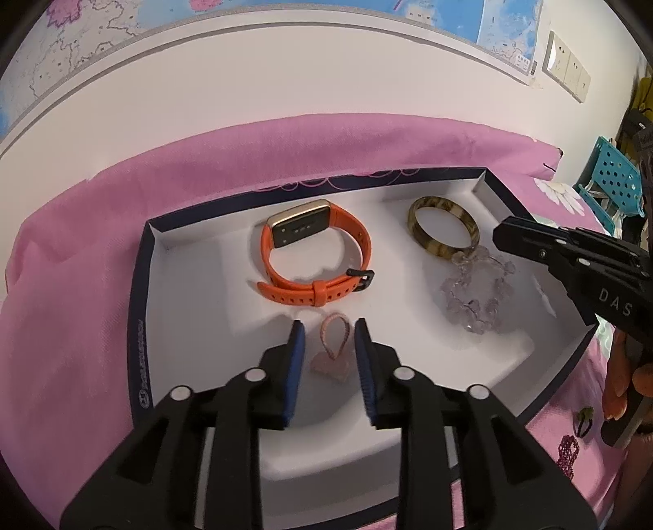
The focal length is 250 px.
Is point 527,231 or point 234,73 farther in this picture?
point 234,73

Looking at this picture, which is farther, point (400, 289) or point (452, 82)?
point (452, 82)

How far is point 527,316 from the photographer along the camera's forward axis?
0.470ft

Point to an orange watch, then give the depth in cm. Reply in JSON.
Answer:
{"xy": [314, 261], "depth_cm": 15.7}

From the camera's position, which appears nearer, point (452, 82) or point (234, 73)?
point (234, 73)

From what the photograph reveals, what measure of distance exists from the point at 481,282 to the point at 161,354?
0.206 metres

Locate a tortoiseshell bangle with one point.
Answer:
(433, 247)

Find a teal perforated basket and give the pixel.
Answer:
(612, 179)

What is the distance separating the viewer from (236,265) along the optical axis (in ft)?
0.494

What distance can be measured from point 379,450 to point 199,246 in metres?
0.165

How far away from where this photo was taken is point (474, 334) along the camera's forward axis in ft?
0.444

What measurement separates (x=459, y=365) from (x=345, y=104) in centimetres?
24.2

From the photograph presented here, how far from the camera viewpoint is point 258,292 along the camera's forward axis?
0.142 meters

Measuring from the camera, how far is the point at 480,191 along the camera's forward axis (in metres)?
0.214

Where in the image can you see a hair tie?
[584,420]

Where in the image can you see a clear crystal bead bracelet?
(461,310)

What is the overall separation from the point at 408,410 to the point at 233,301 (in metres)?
0.111

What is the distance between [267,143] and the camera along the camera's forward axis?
200 mm

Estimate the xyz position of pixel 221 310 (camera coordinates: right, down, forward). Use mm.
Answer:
(-61, 27, 134)

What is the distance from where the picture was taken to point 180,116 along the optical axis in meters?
0.166

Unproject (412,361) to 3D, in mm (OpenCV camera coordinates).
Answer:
(46, 54, 125)

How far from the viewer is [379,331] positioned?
0.135 metres
